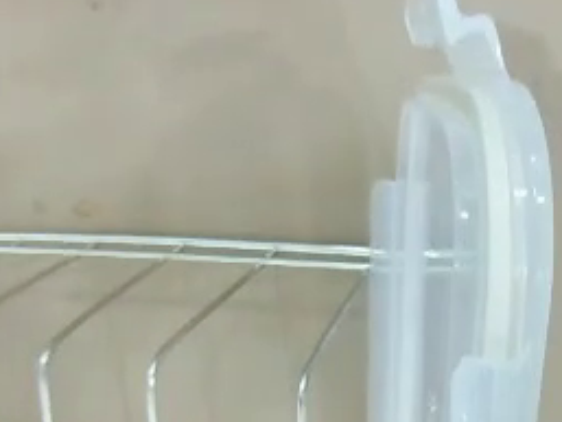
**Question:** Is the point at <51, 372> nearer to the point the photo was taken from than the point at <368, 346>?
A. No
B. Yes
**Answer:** A. No

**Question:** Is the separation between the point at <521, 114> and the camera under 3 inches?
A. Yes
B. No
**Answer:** B. No

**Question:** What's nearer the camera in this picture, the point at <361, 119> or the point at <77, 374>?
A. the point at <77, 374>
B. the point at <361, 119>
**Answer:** B. the point at <361, 119>

